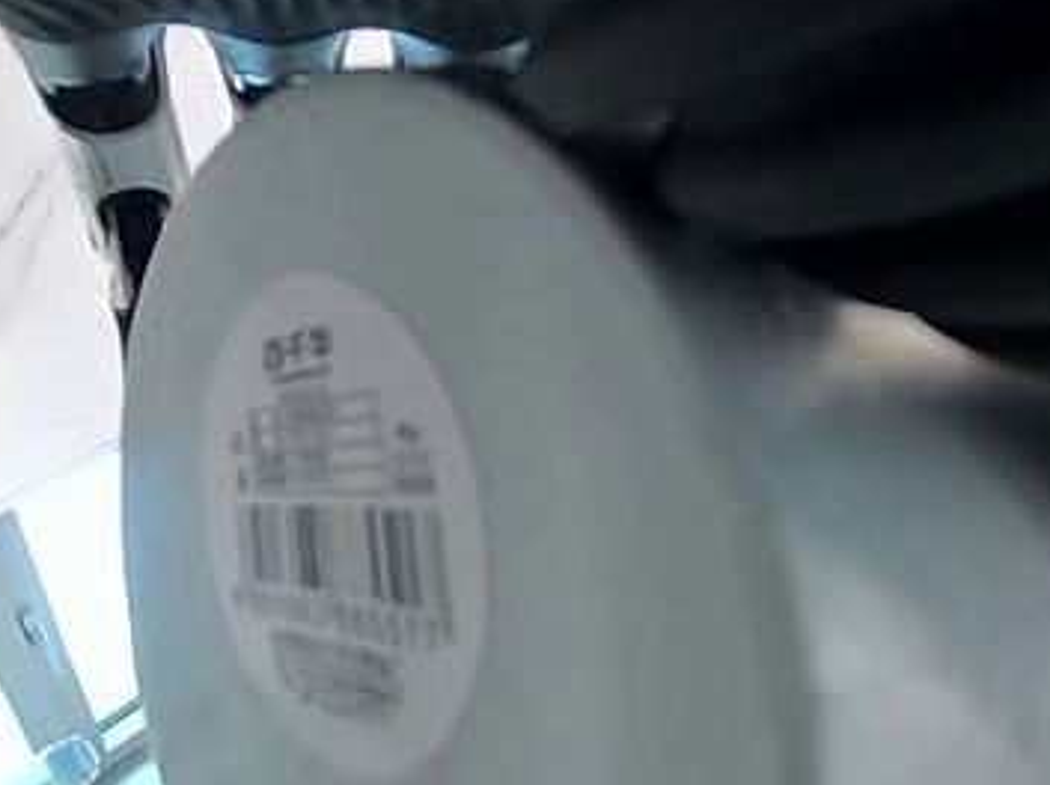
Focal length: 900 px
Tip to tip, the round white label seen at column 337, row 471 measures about 4.2 cm.
